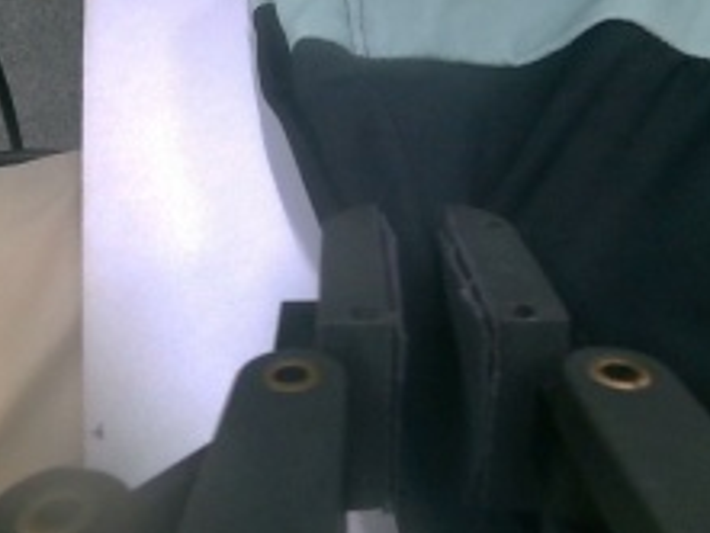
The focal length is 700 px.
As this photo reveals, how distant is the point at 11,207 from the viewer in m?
0.26

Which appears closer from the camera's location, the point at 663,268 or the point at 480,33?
the point at 663,268

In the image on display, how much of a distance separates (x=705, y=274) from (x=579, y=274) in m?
0.02

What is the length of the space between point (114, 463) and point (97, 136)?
0.07m

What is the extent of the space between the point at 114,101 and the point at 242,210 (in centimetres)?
4.1

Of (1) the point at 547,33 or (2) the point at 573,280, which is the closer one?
(2) the point at 573,280

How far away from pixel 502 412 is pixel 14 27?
117.3cm

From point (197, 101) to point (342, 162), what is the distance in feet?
0.14

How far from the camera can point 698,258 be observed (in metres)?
0.11

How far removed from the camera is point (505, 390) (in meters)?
0.08

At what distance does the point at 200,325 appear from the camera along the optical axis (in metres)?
0.12

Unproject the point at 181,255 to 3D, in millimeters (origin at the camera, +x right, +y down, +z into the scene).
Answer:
(-32, -2, 130)

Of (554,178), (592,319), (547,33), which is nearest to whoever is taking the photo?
(592,319)

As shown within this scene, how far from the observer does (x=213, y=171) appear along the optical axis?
138 mm

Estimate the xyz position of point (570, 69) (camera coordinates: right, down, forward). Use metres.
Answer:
(0.045, -0.041, 0.143)

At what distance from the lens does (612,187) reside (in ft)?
0.41

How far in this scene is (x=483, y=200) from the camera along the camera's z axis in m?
0.13

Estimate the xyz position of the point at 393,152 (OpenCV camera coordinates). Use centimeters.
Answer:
(0.7, -2.1, 12.5)

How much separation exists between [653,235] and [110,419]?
9.6 cm

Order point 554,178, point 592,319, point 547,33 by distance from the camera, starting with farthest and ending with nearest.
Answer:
point 547,33, point 554,178, point 592,319

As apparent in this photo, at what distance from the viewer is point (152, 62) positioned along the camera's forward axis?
15.1 cm

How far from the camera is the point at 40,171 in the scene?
27.1 centimetres

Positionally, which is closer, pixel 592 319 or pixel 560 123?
pixel 592 319
